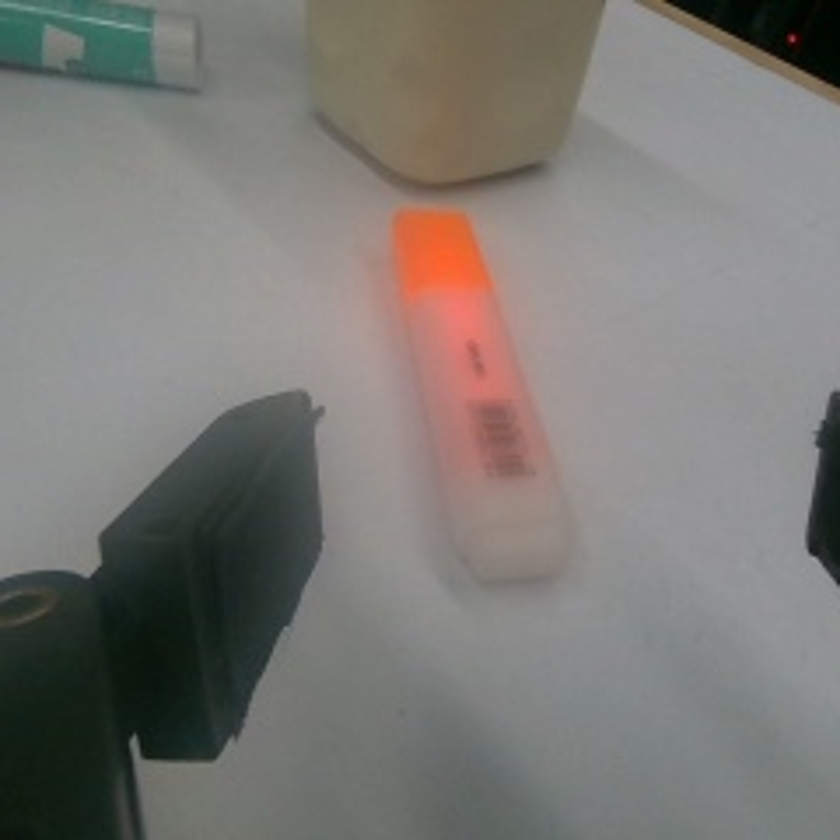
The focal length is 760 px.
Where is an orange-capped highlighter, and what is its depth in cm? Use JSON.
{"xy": [495, 460], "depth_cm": 16.0}
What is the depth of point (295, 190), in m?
0.248
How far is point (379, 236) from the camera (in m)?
0.238
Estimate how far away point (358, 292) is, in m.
0.216
